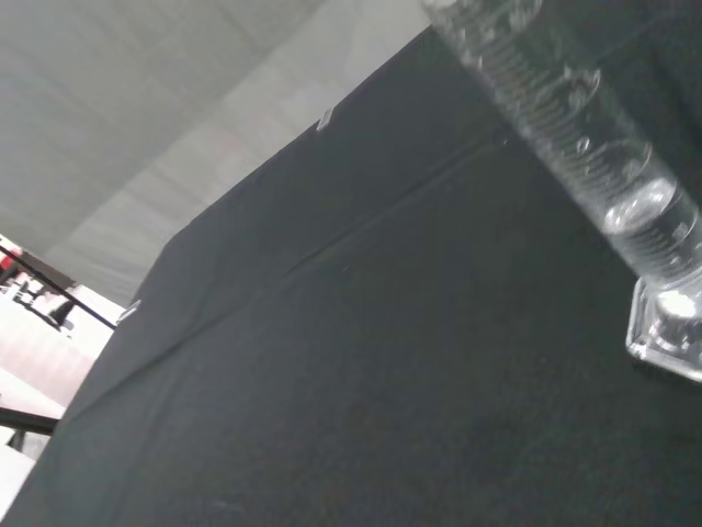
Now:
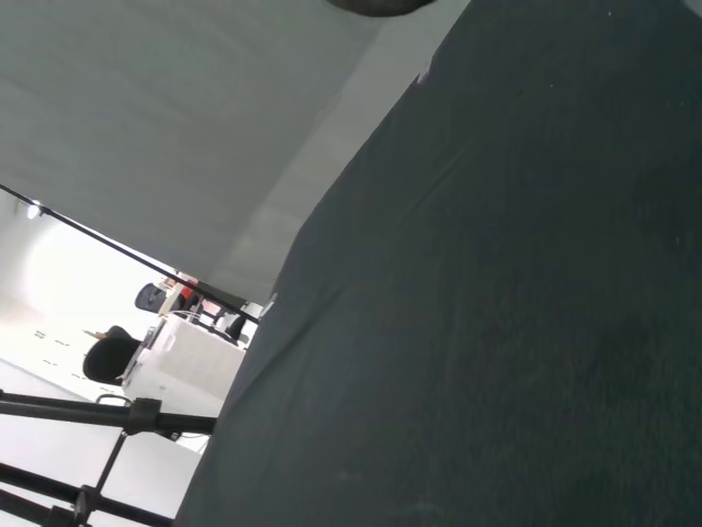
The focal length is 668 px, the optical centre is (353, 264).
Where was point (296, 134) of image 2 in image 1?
[169, 130]
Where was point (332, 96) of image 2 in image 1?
[214, 101]
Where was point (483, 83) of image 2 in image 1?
[385, 156]
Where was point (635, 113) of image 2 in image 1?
[520, 238]
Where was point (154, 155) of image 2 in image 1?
[6, 118]
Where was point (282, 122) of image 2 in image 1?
[156, 115]
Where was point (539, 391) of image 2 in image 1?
[422, 459]
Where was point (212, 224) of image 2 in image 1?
[58, 202]
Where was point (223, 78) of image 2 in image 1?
[101, 57]
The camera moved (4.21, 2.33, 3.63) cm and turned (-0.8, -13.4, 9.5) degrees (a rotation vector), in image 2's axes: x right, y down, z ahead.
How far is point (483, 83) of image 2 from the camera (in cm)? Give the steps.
Match in image 1: (385, 156)
Lens distortion: small
Without the rotation = (385, 156) rotated by (0.8, 13.4, -9.5) degrees = (526, 125)
Parallax in x = 526 - 483 = 43 px
Pixels from centre = 526 - 353 = 173 px
Depth = (focal length · move right - pixels from centre · move ahead) / parallax = (668 · 4.21 - 173 · 3.63) / 43 = (2812.28 - 627.99) / 43 = 2184.29 / 43 = 50.8 cm
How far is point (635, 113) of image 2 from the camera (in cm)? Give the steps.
Match in image 1: (520, 238)
Lens distortion: small
Without the rotation = (520, 238) rotated by (0.8, 13.4, -9.5) degrees = (691, 182)
Parallax in y = 182 - 113 = 69 px
Pixels from centre = 182 - 264 = -82 px
Depth = (focal length · move down - pixels from centre · move ahead) / parallax = (668 · 2.33 - (-82) · 3.63) / 69 = (1556.44 - (-297.66)) / 69 = 1854.1 / 69 = 26.9 cm
